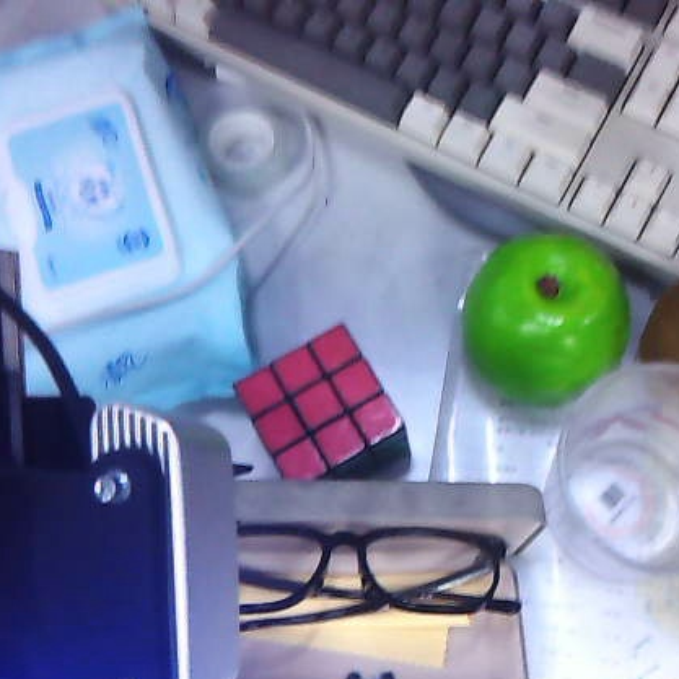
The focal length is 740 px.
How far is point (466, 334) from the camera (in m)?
0.347
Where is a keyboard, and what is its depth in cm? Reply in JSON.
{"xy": [591, 98], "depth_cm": 37.6}
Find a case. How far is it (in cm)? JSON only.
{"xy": [477, 671], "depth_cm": 34.0}
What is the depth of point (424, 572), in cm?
33.3
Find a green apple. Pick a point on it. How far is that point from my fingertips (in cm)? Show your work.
Where the fingertips would meet: at (368, 676), depth ≈ 9.6 cm
Green apple: at (546, 318), depth ≈ 31.9 cm
Ahead = object depth − fingertip depth = 31.9 − 9.6 = 22.3 cm
Right of the fingertips ≈ 5.6 cm
Down from the fingertips ≈ -6.7 cm
Distance = √(ahead² + right² + down²) = √(22.3² + 5.6² + (-6.7)²) = 23.9 cm
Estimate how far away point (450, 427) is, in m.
0.376
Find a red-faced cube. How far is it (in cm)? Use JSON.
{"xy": [323, 399], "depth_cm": 32.4}
